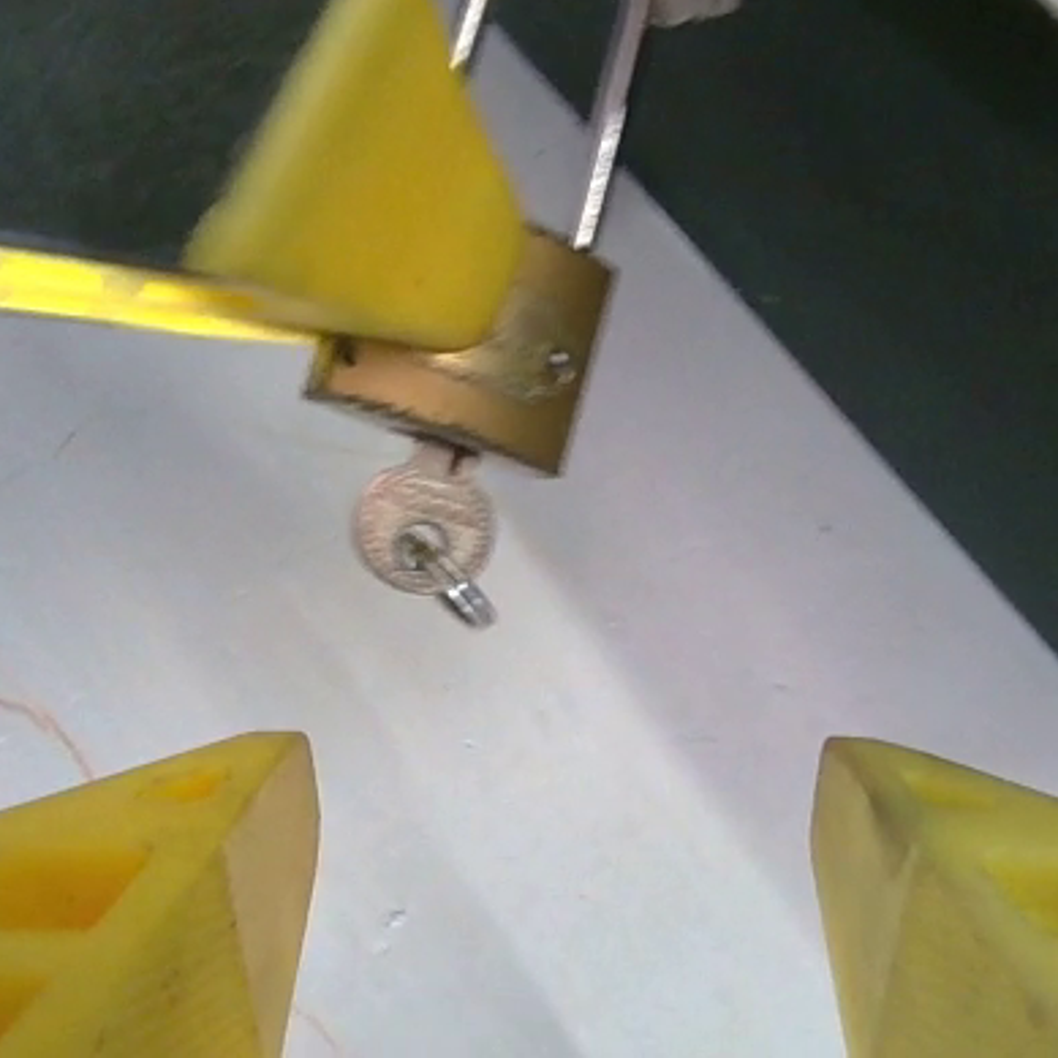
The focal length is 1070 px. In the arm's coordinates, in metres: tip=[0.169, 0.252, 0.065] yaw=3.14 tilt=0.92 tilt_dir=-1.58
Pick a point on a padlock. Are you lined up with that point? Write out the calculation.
Padlock: pixel (493, 395)
Where the gripper would land if lowered straight down: (559, 835)
Gap right in the picture: about -0.008 m
Gap up in the picture: about 0.041 m
Picture right, in the arm's axes = (cos(yaw), sin(yaw)) = (cos(3.14), sin(3.14)) = (-1.000, 0.002)
Picture up, in the arm's axes = (-sin(yaw), cos(yaw)) = (-0.002, -1.000)
Move = gap right * picture right + gap up * picture up = -0.008 * (-1.000, 0.002) + 0.041 * (-0.002, -1.000) = (0.008, -0.041) m
New position = tip + move = (0.169, 0.252) + (0.008, -0.041) = (0.177, 0.211) m
Length of the move = sqrt(0.008^2 + (-0.041)^2) = 0.042 m
Lined up (within 0.02 m)? 0.042 >= 0.02, so no
